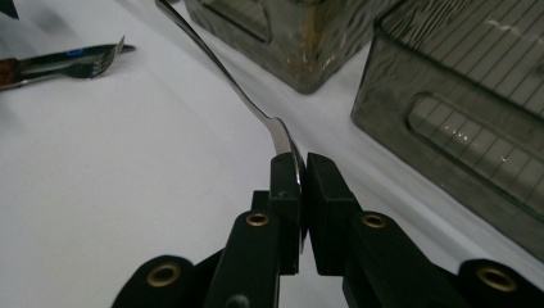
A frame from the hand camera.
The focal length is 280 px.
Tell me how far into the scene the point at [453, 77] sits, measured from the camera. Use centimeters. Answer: 11.4 cm
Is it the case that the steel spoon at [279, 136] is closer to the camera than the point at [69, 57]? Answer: yes
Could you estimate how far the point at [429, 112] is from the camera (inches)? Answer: 5.4 in
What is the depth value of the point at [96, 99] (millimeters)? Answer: 231 mm
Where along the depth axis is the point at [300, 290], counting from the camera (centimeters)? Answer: 15.1 cm
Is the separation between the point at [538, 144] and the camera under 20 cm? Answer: yes
